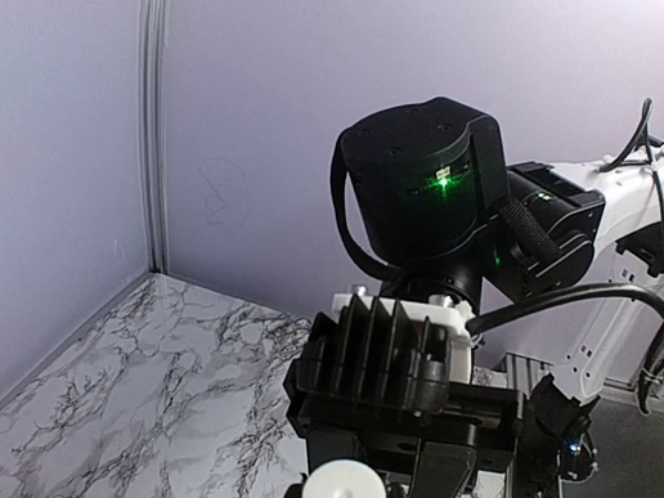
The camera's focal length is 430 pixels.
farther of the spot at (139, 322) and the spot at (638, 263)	The spot at (139, 322)
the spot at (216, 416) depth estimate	21.9 inches
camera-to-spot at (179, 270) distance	35.1 inches
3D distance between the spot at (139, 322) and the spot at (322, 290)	13.2 inches
